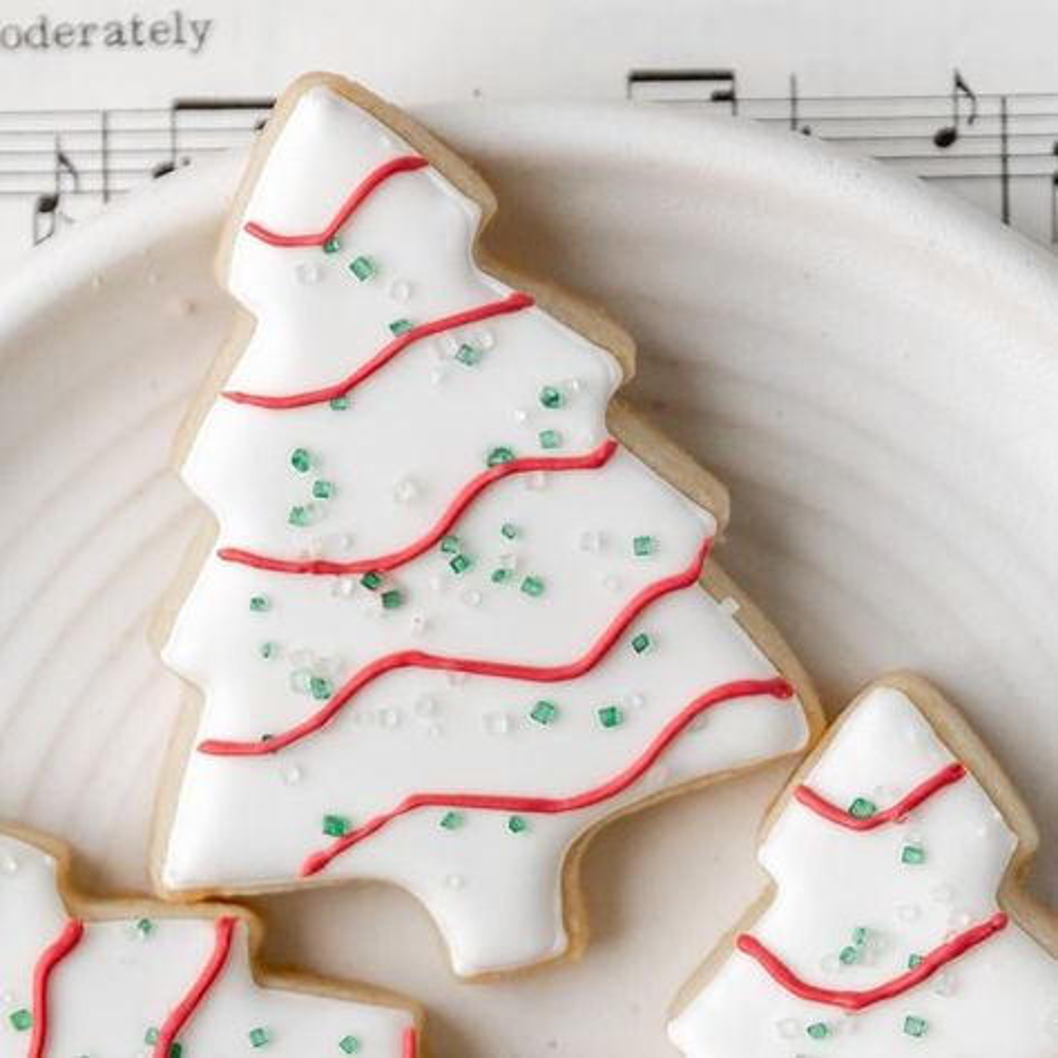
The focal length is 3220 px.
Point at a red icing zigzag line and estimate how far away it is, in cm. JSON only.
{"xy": [467, 664], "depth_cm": 34.8}
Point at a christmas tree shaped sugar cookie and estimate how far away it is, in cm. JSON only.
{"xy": [440, 561], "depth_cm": 34.8}
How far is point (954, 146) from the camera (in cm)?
37.4
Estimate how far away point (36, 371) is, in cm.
35.7
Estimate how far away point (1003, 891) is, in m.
0.351
